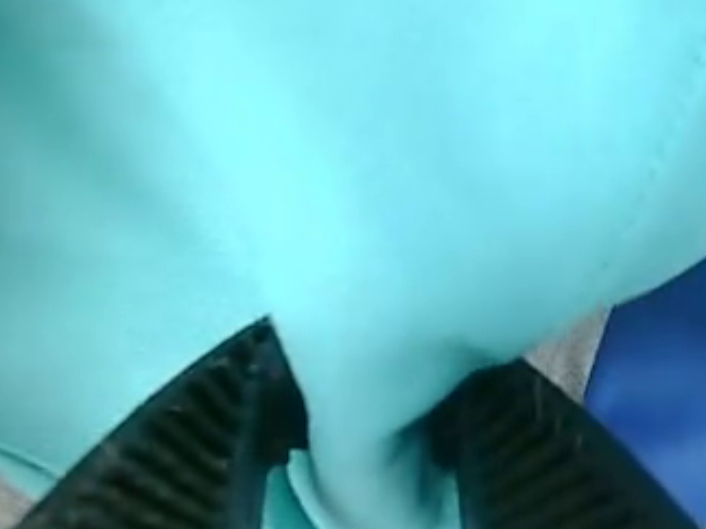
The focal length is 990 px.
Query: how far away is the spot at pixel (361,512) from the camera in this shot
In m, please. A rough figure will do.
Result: around 0.14 meters
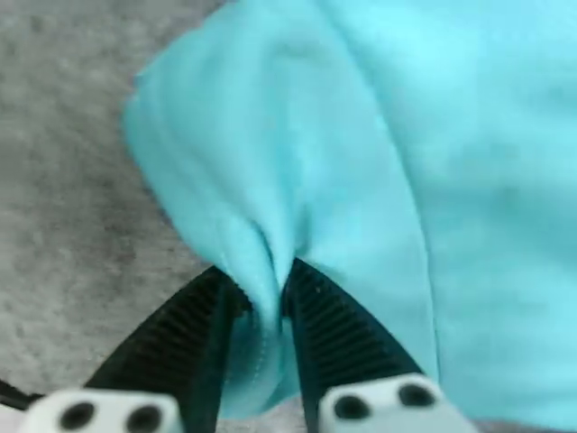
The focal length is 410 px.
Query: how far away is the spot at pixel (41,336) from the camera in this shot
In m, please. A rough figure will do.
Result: around 0.14 meters
